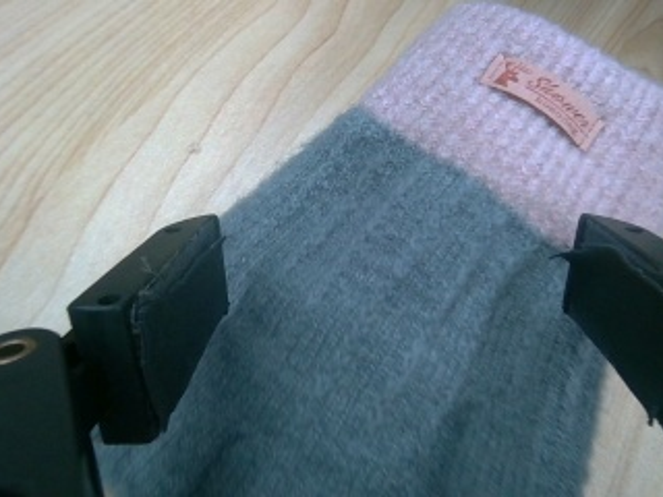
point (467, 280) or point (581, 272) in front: point (581, 272)
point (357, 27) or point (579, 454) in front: point (579, 454)
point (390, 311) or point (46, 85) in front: point (390, 311)
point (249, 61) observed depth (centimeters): 16
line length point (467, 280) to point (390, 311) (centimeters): 2
